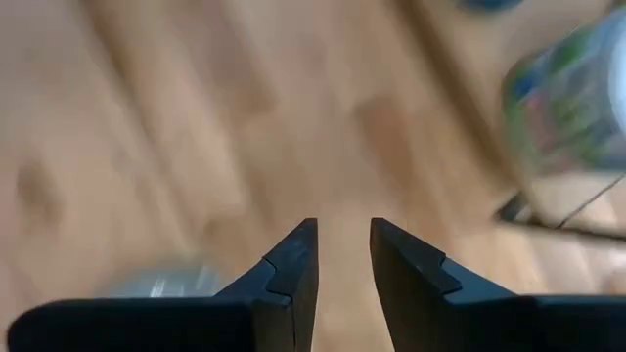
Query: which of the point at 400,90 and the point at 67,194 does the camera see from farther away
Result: Of the point at 400,90 and the point at 67,194, the more distant from the viewpoint is the point at 400,90.
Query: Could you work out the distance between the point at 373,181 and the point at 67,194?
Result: Straight-line distance, the point at 373,181 to the point at 67,194: 20.7 centimetres.
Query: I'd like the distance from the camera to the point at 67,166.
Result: The estimated depth of the point at 67,166 from the camera is 20.1 centimetres.
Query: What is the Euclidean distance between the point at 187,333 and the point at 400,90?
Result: Measured point to point, the point at 187,333 and the point at 400,90 are 24.5 centimetres apart.
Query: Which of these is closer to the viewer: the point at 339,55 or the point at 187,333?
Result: Looking at the point at 339,55 and the point at 187,333, the camera sits closer to the point at 187,333.
